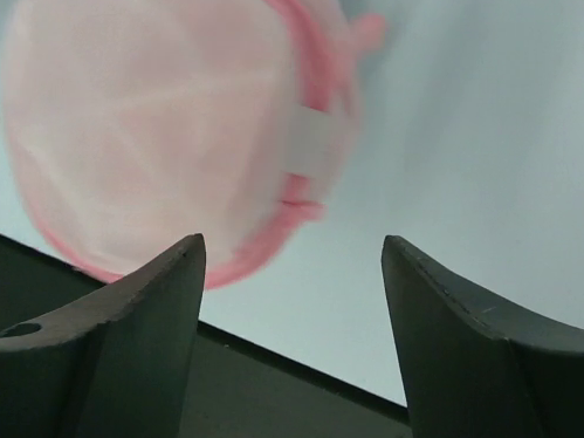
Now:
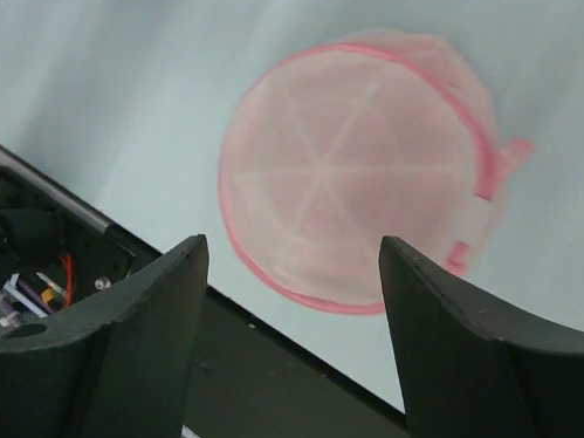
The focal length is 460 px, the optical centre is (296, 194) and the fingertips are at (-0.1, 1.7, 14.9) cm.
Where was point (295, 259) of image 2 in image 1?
[101, 230]
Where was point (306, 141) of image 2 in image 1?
[81, 71]
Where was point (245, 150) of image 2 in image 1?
[21, 97]
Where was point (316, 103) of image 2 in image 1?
[85, 16]
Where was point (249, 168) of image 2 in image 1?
[29, 120]
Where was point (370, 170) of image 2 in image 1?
[163, 96]
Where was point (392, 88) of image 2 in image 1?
out of view
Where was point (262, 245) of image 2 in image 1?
[61, 218]
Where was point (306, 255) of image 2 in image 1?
[111, 223]
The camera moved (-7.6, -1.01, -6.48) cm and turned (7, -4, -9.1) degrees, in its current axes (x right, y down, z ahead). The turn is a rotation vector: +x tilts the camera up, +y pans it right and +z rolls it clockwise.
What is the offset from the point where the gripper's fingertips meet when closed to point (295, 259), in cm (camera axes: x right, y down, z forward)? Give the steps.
Match in image 1: (101, 230)
Lens distortion: small
Corrected for the turn = (101, 230) rotated by (-7, 4, 9.1) degrees = (128, 257)
Parallax in x = 128 - 295 = -167 px
Pixels from centre = 128 - 296 = -168 px
Depth = (focal length * move right - pixels from centre * move ahead) / parallax = (460 * (-7.6) - (-168) * (-6.48)) / (-167) = (-3496 - 1088.64) / (-167) = -4584.64 / (-167) = 27.5 cm
Right of the camera = (x - centre x) * depth / focal length = (295 - 296) * 27.5 / 460 = -0.1 cm
Down from the camera = (y - centre y) * depth / focal length = (259 - 194) * 27.5 / 460 = 3.9 cm
From the fingertips = (right, down, depth) - fingertips = (-0.1, 3.9, 27.5) - (-0.1, 1.7, 14.9) = (0.0, 2.2, 12.6) cm
Between the fingers? no
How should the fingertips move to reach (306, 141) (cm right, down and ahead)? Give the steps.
Match in image 1: (81, 71)
Lens distortion: small
Corrected for the turn = (81, 71) rotated by (-7, 4, 9.1) degrees = (141, 104)
Parallax in x = 141 - 306 = -165 px
Pixels from centre = 141 - 296 = -155 px
Depth = (focal length * move right - pixels from centre * move ahead) / parallax = (460 * (-7.6) - (-155) * (-6.48)) / (-165) = (-3496 - 1004.4) / (-165) = -4500.4 / (-165) = 27.3 cm
Right of the camera = (x - centre x) * depth / focal length = (306 - 296) * 27.3 / 460 = 0.6 cm
Down from the camera = (y - centre y) * depth / focal length = (141 - 194) * 27.3 / 460 = -3.1 cm
From the fingertips = (right, down, depth) - fingertips = (0.6, -3.1, 27.3) - (-0.1, 1.7, 14.9) = (0.7, -4.8, 12.4) cm
Between the fingers? no
